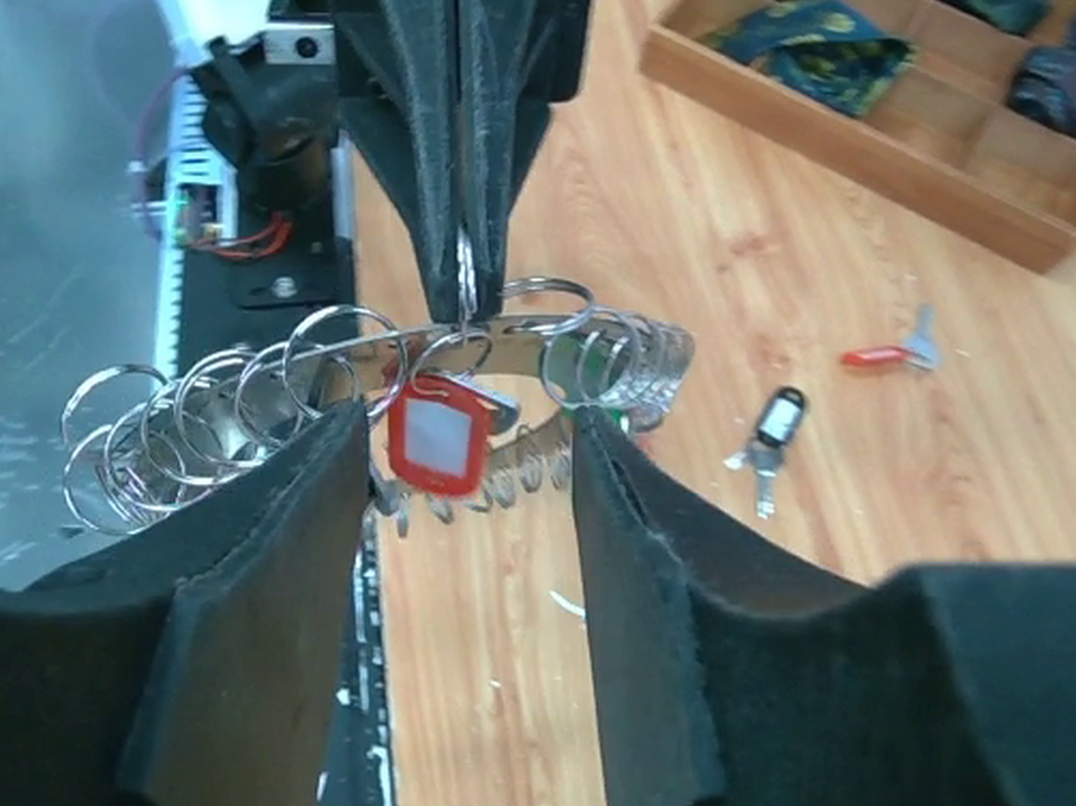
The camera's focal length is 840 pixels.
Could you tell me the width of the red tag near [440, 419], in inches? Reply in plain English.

Around 0.8 in, I'd say.

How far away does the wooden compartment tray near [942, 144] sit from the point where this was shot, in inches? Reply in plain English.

Maybe 26.0 in.

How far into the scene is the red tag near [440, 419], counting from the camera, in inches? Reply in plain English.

6.3 in from the camera.

